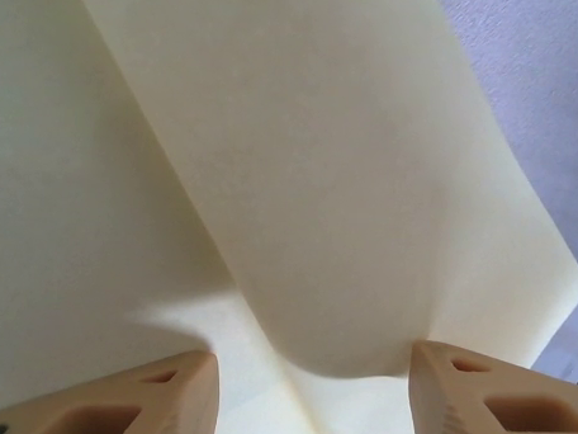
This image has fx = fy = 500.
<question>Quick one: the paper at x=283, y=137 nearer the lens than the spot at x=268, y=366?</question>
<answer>Yes.</answer>
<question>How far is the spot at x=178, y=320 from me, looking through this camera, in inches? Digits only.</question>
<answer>3</answer>
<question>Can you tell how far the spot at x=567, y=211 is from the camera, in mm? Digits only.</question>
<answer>185</answer>
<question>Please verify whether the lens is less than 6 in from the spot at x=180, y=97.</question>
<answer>Yes.</answer>
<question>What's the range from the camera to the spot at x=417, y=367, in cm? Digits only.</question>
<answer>9</answer>
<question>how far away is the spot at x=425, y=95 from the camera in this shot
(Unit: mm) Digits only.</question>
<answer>93</answer>
